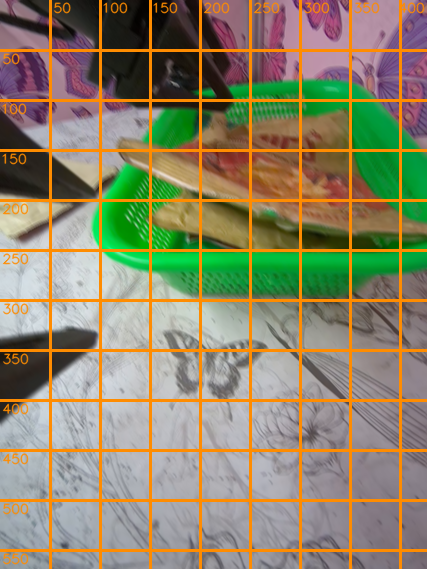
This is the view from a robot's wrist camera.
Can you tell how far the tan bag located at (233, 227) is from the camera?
0.235 metres

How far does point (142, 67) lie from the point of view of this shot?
0.151 metres

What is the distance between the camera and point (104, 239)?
0.181 metres

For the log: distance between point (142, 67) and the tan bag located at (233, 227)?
0.138 metres

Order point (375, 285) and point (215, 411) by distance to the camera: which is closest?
point (215, 411)

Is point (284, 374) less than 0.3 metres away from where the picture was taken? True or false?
true

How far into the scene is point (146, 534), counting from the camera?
0.163 metres

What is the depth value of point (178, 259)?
0.164 metres

